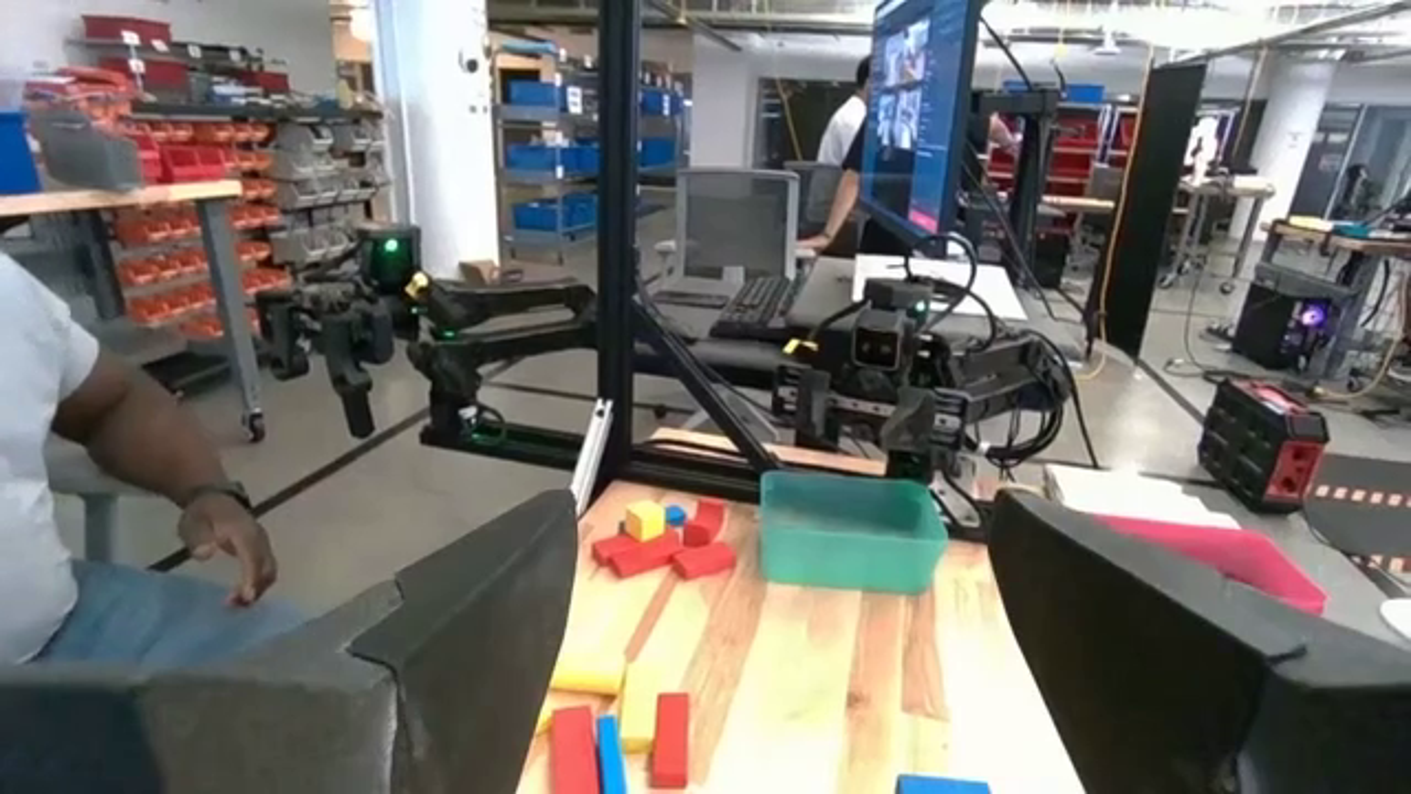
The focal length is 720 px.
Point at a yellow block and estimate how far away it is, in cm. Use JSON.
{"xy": [644, 510], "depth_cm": 75.2}
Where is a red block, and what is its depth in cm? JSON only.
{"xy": [569, 726], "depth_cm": 51.7}
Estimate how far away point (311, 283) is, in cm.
83.1
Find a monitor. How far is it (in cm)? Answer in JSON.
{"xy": [922, 100], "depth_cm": 108.6}
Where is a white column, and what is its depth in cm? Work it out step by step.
Pixel: (433, 36)
Opposite edges: (391, 140), (493, 133)
Size in the image = sqrt((493 - 391)^2 + (140 - 133)^2) = 102 px
Real size: about 47.2 cm
Distance = focal length * real size / size in the image = 720 * 47.2 / 102 = 333.2 cm
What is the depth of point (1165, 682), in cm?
7.1
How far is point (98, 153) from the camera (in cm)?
187.3
